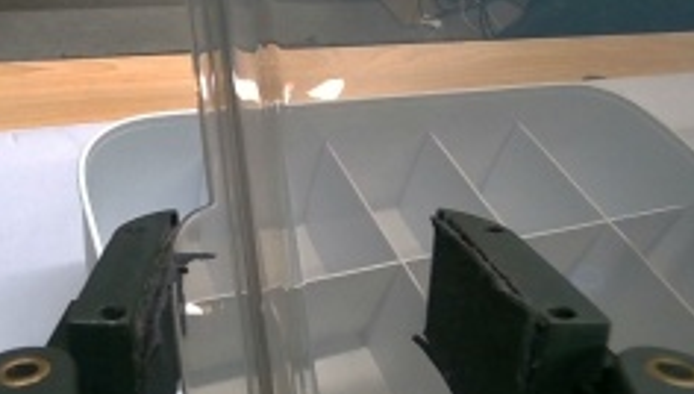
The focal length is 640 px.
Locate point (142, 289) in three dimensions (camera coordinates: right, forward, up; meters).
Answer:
(-0.026, 0.078, -0.012)

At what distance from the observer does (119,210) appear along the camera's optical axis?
0.26 m

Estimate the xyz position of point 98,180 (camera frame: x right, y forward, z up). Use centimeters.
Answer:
(-10.0, 24.6, 0.7)

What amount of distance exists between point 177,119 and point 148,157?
0.02m

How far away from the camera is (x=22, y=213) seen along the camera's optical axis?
0.29 metres

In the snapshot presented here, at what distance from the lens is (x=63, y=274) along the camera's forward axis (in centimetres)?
27.9

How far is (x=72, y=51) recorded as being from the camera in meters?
1.36

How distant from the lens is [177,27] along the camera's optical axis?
1541 mm

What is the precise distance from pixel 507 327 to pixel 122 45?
1.49m

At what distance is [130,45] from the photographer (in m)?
1.44

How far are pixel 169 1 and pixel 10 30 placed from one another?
16.46 inches

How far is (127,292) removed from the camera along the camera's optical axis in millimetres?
77

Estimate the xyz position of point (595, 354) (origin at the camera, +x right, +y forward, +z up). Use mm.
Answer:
(27, 76, -18)

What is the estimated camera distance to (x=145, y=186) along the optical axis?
10.61 inches

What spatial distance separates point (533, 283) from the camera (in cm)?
8.2
